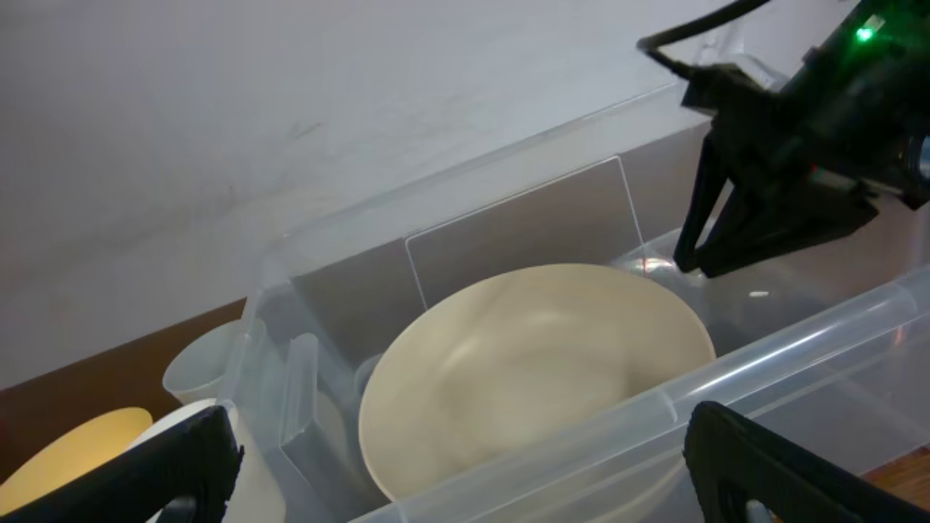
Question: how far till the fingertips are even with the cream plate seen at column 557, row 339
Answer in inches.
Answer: 7.9in

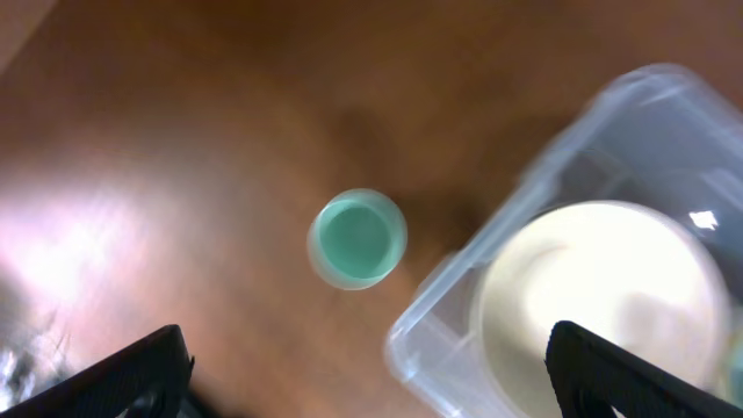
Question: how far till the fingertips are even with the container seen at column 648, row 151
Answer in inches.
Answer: 9.3in

